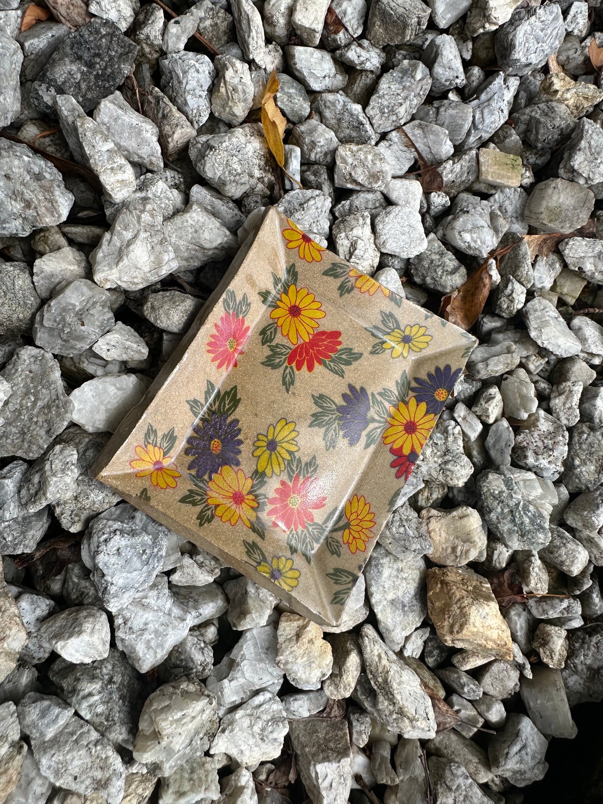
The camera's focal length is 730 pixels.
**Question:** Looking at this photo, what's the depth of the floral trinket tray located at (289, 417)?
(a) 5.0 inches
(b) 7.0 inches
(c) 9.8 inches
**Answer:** (c) 9.8 inches

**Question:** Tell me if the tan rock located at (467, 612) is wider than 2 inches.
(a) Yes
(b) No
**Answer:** (b) No

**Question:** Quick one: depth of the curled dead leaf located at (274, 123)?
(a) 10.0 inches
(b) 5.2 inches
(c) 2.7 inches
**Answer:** (a) 10.0 inches

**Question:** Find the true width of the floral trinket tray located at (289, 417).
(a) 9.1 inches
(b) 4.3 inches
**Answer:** (b) 4.3 inches

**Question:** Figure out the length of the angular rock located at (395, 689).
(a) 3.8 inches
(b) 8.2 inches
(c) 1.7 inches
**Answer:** (c) 1.7 inches

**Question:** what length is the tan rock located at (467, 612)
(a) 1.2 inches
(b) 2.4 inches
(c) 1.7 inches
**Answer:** (c) 1.7 inches

